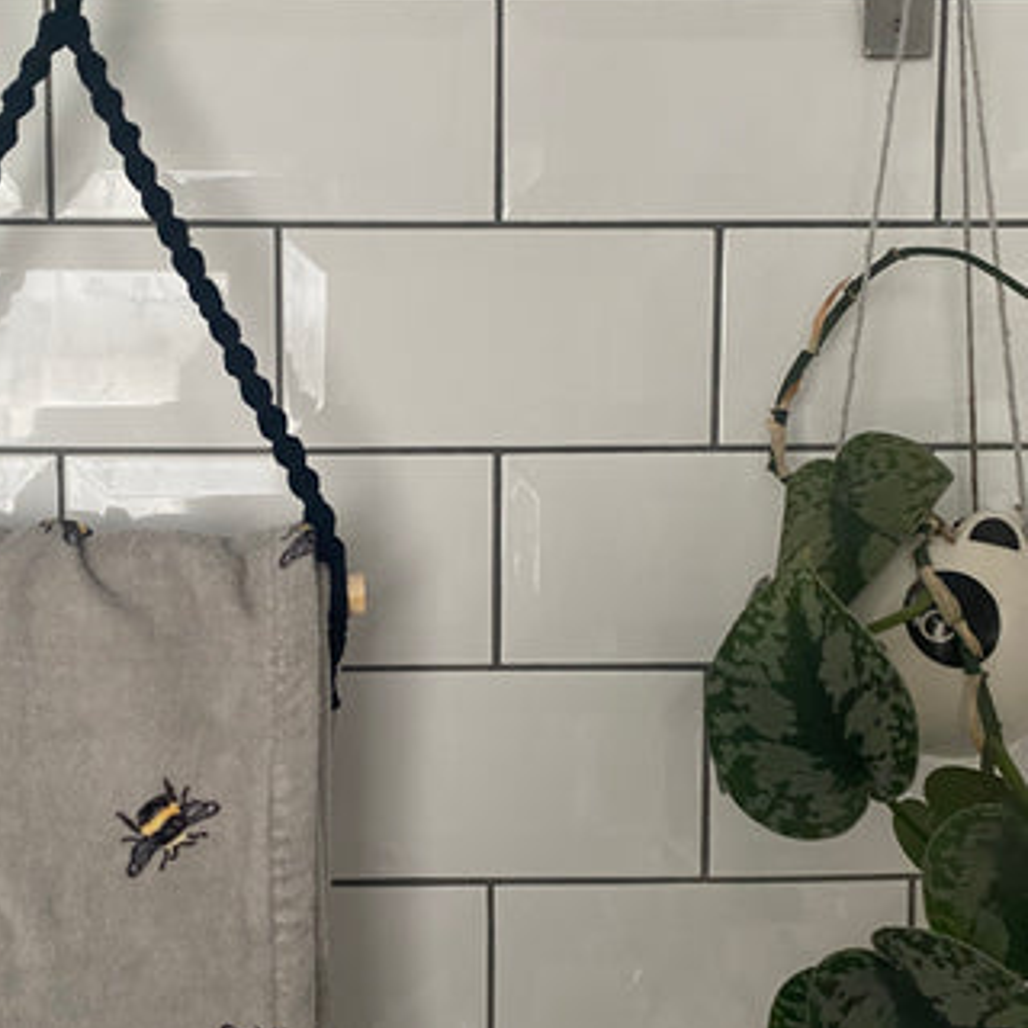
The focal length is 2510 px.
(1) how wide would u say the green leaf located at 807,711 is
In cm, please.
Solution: Close to 8.2 centimetres.
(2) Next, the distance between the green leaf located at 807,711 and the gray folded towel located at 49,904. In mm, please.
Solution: I get 324 millimetres.
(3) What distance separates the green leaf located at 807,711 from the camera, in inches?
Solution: It's about 40.0 inches away.
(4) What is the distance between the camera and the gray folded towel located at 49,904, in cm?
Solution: It's 104.9 centimetres away.
